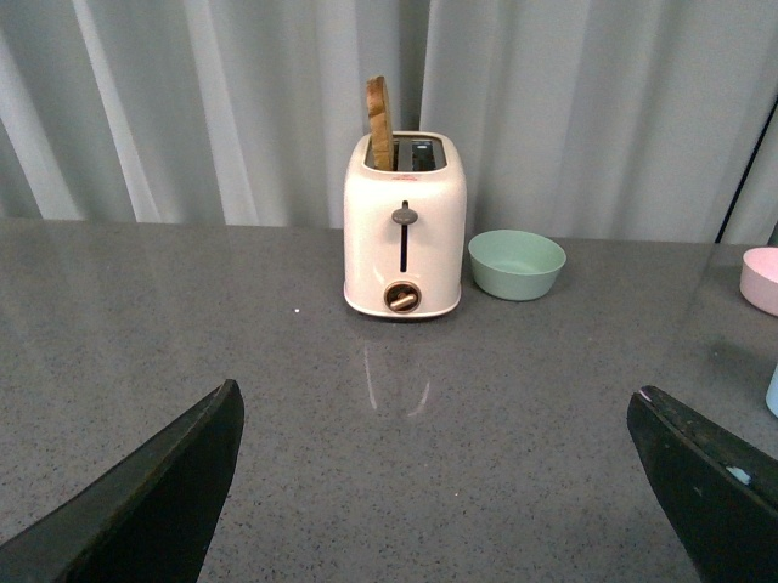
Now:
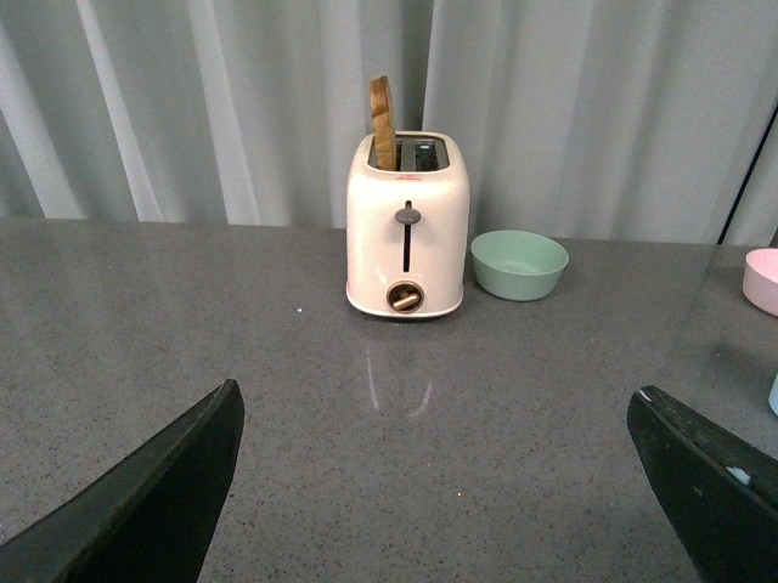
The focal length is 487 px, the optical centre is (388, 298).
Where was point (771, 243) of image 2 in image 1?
[769, 242]
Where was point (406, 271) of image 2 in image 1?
[403, 271]
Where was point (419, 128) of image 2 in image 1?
[417, 128]
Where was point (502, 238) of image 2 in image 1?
[500, 238]
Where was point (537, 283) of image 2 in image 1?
[535, 283]
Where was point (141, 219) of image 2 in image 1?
[139, 220]
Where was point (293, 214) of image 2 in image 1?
[291, 214]
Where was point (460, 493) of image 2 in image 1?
[457, 494]
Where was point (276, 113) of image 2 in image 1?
[273, 113]
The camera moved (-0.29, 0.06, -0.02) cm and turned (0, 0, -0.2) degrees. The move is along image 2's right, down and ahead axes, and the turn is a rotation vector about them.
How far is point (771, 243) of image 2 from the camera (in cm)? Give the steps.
Match in image 1: (769, 242)
Lens distortion: small
With the camera's turn undone = (769, 242) rotated by (0, 0, 0.2) degrees = (769, 243)
Parallax in x = 769 - 771 = -2 px, too small to triangulate
Depth by eye ≈ 74.1 cm
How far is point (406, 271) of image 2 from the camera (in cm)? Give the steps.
Match in image 1: (403, 271)
Lens distortion: small
With the camera's turn undone = (403, 271) rotated by (0, 0, 0.2) degrees = (403, 271)
Parallax in x = 403 - 406 = -3 px, too small to triangulate
Depth by eye ≈ 50.1 cm
